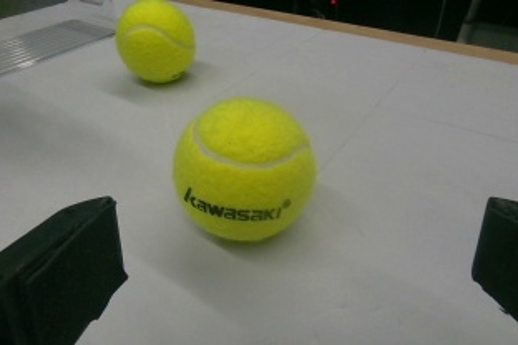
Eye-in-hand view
the tennis ball located at (244, 156) measured width	2.5in
